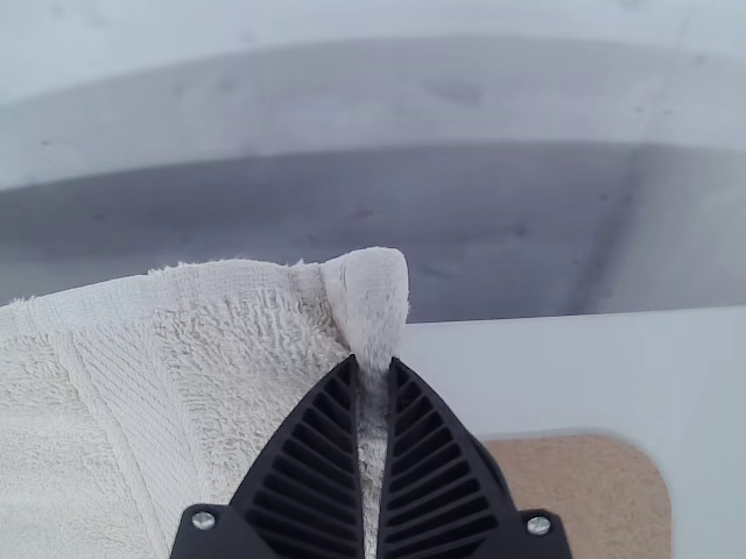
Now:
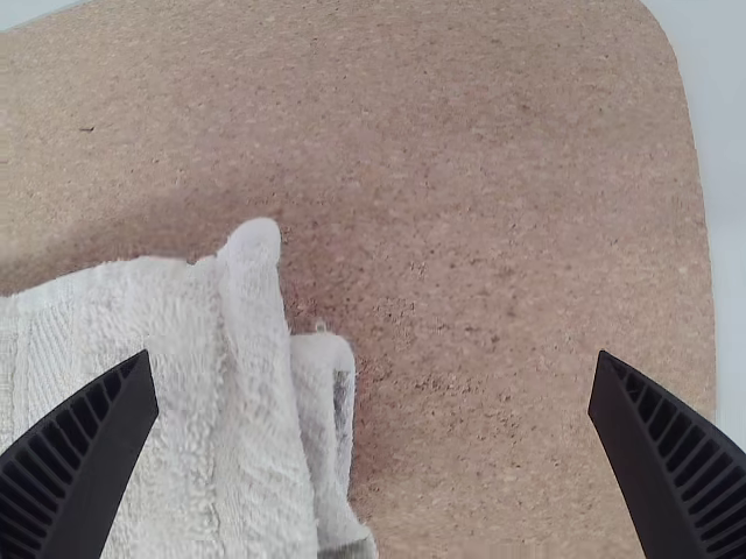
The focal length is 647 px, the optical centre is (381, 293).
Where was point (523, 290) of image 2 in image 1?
out of view
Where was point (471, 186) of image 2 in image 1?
out of view
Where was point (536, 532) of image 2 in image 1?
out of view
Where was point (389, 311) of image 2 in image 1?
out of view
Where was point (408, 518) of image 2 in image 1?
out of view
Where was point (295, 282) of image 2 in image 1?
out of view
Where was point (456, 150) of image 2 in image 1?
out of view
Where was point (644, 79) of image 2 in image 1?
[649, 527]
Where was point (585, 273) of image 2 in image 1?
out of view
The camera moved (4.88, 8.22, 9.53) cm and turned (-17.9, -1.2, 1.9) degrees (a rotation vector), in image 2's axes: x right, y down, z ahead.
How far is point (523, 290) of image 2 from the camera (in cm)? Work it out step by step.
Match in image 1: out of view, so can't triangulate
Depth by eye ≈ 16.0 cm
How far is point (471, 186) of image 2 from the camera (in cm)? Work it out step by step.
Match in image 1: out of view, so can't triangulate
Depth by eye ≈ 16.4 cm
